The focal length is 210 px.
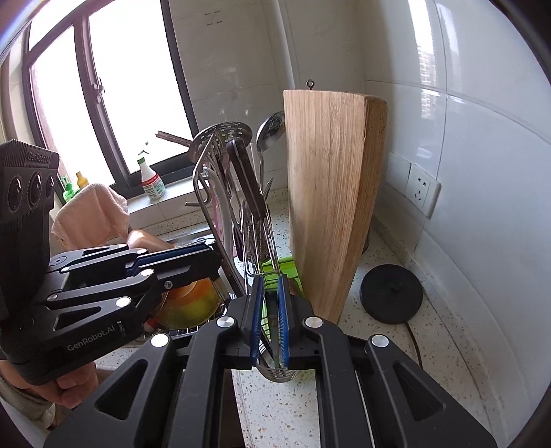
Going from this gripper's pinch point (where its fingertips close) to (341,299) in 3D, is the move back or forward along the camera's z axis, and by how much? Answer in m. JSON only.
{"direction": "forward", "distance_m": 0.094}

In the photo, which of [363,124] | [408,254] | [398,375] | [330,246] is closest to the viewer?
[398,375]

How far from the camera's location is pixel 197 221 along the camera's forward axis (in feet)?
2.554

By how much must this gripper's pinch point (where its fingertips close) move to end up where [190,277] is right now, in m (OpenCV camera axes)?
(-0.050, -0.008, -0.010)

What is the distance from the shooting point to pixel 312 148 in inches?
8.44

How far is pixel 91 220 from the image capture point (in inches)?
18.47

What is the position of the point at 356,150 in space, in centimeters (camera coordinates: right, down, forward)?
(5.7, -5.3, 12.6)

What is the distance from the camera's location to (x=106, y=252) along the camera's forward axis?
12.4cm

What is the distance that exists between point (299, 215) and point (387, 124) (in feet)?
1.107

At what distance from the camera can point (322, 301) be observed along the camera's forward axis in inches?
10.50

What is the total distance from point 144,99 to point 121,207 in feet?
1.441

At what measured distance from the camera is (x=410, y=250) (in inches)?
18.04

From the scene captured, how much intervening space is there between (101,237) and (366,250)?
0.806m

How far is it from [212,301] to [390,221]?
53.8 cm

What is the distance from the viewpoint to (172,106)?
0.649 m

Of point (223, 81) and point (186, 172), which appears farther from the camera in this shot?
point (186, 172)

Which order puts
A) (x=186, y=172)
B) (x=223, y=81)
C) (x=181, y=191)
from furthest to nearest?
1. (x=186, y=172)
2. (x=181, y=191)
3. (x=223, y=81)

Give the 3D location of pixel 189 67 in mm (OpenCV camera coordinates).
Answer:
(-245, -488, 458)

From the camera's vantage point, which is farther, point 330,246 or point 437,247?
point 437,247

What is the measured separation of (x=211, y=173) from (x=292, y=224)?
252 millimetres

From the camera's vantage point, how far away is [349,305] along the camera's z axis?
1.425 feet

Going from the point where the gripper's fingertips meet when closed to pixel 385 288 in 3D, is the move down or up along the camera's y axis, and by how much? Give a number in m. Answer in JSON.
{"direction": "down", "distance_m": 0.095}

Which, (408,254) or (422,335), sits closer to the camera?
(422,335)

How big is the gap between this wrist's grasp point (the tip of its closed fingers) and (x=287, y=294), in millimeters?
30

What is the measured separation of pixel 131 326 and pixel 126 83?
91.2 centimetres

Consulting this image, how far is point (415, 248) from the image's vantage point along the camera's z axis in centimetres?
44.1

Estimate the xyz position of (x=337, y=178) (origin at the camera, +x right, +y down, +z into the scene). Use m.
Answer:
(0.055, -0.043, 0.167)
